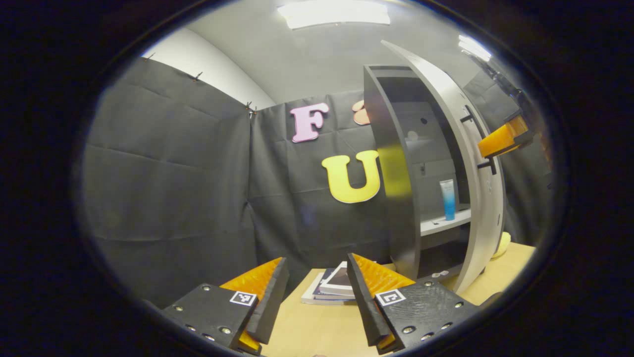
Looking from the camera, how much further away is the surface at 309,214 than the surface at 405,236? Roughly 0.604 m.
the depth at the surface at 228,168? The surface at 228,168 sits about 0.997 m away.
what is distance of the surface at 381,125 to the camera The surface at 381,125 sits about 0.540 m away.
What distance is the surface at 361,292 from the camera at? I'd estimate 0.076 m.
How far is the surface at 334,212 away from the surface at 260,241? I'd say 0.601 m.
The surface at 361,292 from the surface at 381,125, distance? Close to 0.612 m.
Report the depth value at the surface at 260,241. Looks like 1.045 m.
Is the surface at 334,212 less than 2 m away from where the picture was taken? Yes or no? Yes.
